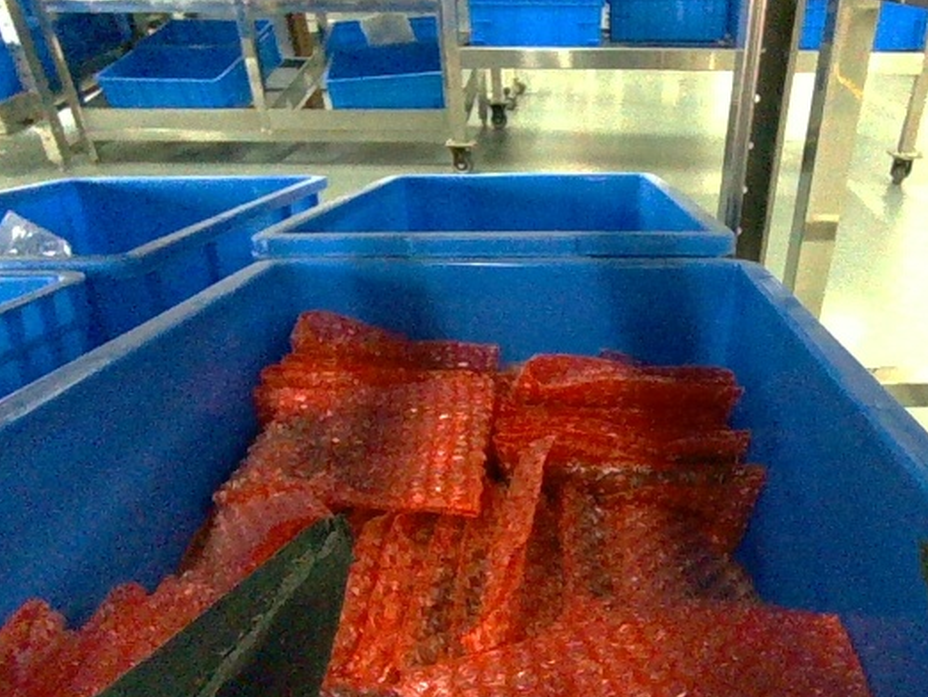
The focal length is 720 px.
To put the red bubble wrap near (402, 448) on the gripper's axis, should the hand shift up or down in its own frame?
Down
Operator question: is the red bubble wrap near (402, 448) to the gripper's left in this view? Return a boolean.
True
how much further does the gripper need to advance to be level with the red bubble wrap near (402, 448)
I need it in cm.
23.6 centimetres
